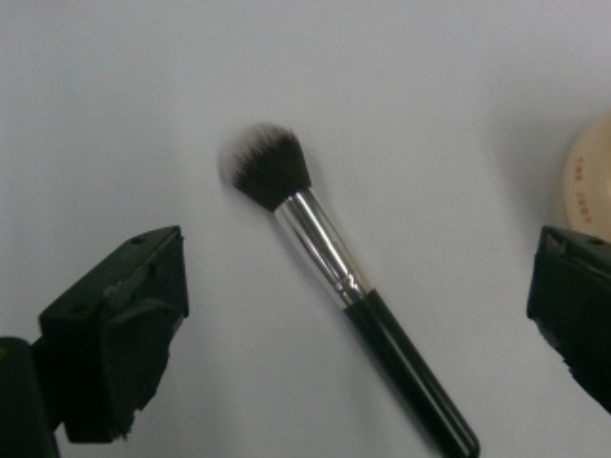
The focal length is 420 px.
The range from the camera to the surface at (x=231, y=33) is 212 mm.
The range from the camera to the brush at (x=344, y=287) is 169 mm.
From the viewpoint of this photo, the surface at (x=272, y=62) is 210 mm away.
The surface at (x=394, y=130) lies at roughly 206 mm from the camera.
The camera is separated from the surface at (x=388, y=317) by 168 mm.
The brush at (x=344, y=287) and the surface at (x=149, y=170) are 103 mm apart.
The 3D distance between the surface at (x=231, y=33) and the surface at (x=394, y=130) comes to 96 mm.
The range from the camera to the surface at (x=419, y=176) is 201 mm.
